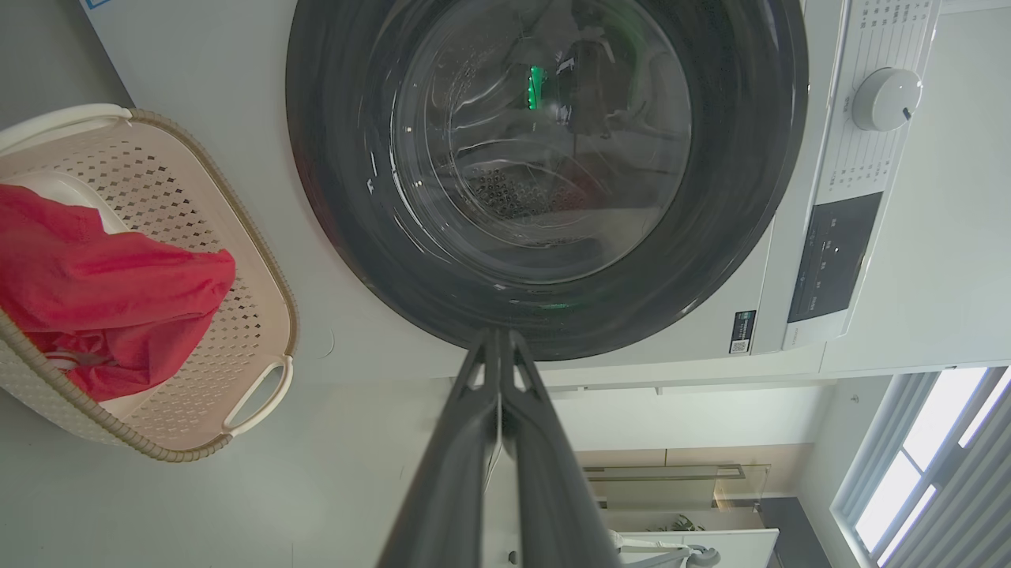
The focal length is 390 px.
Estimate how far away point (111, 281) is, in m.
0.25
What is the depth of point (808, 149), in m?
0.34
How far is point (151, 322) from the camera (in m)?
0.28
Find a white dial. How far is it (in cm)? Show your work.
Location: (887, 98)
Opposite edges: (880, 131), (891, 67)
Apparent span = √((891 - 880)² + (131 - 67)²) = 65 px
Real span ≈ 5.2 cm
Depth = focal length × real span / apparent span = 390 × 5.2 / 65 = 31.2 cm
